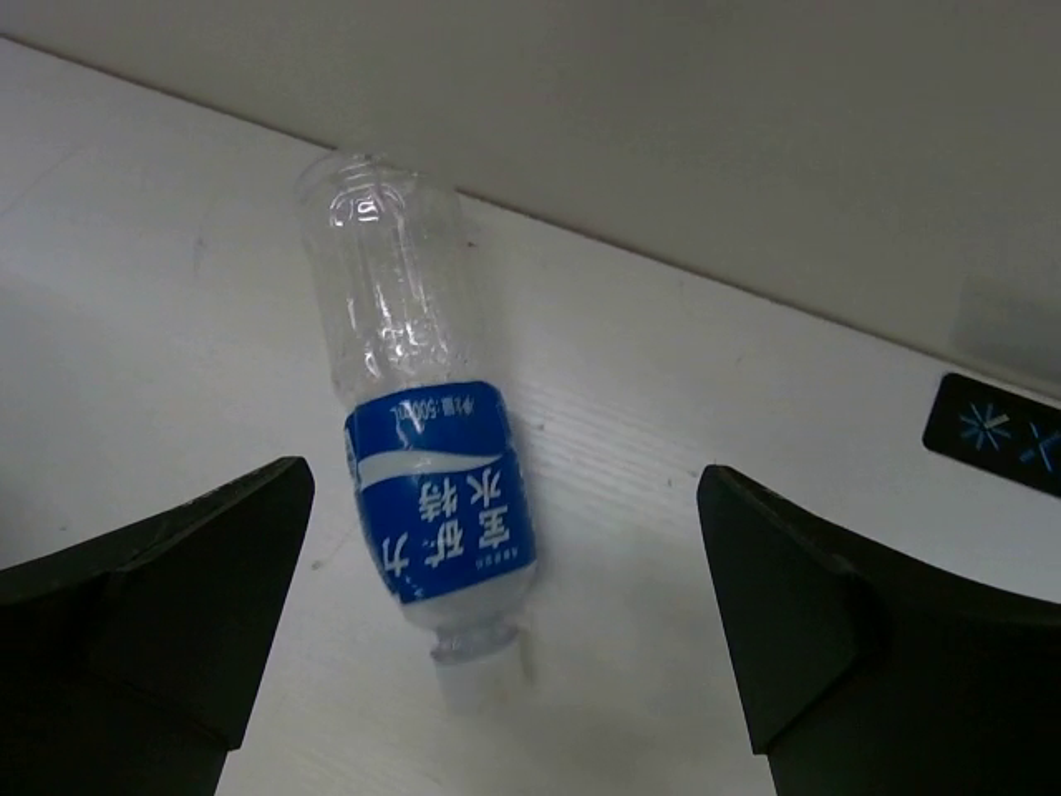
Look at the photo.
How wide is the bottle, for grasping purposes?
around 5.7 centimetres
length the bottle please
around 20.5 centimetres
